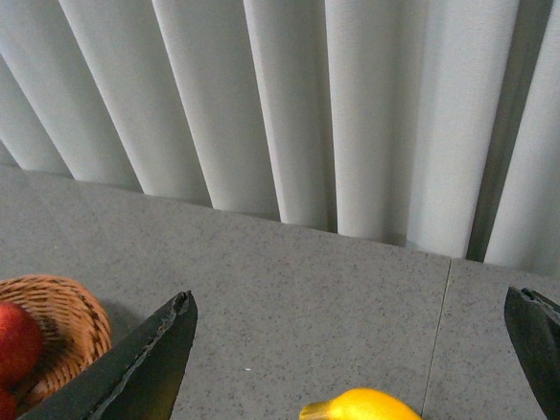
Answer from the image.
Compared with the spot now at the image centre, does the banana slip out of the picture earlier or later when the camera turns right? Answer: later
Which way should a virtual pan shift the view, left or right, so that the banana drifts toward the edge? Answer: left
